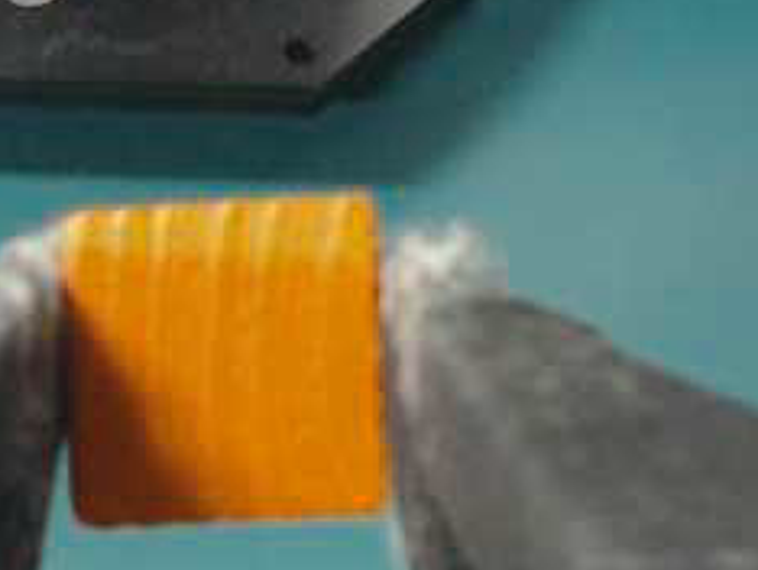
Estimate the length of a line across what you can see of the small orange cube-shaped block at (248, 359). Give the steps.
Actual size ≈ 2.2 cm
Endpoints: (67, 368), (384, 353)
Apparent size = √((384 − 67)² + (368 − 353)²) = 317 px
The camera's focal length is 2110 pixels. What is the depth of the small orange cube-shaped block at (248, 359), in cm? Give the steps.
Depth = focal length × actual size ÷ apparent size = 2110 × 2.2 ÷ 317 = 14.6 cm
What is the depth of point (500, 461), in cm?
11.2
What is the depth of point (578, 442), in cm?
10.9
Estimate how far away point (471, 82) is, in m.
0.364
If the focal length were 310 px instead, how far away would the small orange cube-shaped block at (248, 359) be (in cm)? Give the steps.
Depth = focal length × actual size ÷ apparent size = 310 × 2.2 ÷ 317 = 2.2 cm
